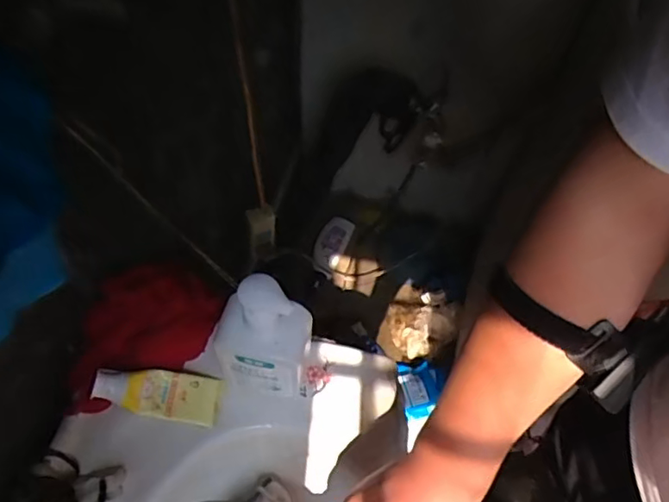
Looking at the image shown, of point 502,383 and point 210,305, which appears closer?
point 502,383

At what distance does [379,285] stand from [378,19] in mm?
699

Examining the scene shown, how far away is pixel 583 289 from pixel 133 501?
0.440 meters

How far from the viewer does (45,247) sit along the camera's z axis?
0.314 meters

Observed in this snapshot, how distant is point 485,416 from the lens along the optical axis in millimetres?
385

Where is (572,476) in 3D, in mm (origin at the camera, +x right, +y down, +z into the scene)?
(224, 212, 526)

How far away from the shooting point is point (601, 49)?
106.2 centimetres

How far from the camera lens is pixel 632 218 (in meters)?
0.329

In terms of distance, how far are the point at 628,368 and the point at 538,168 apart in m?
1.019

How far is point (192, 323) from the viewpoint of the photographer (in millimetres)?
590

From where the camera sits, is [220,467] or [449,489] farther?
[220,467]

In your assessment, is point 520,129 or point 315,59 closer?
point 315,59

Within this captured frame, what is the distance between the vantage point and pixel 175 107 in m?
0.653

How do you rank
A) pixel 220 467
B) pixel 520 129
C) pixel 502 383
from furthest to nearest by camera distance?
pixel 520 129, pixel 220 467, pixel 502 383

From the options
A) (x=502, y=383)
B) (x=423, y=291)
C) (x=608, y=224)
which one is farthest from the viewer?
(x=423, y=291)

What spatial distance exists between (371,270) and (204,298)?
0.887 m

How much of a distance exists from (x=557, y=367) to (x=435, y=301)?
3.414 feet

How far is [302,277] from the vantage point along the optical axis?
1370 mm

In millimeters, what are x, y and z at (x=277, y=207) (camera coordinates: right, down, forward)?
(-129, -98, 1253)

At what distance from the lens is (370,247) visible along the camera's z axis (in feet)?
4.784

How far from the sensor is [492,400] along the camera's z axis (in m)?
0.384

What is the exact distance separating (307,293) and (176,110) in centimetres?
78.2

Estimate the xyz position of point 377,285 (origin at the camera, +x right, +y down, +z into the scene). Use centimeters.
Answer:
(11.0, 9.0, 144.4)
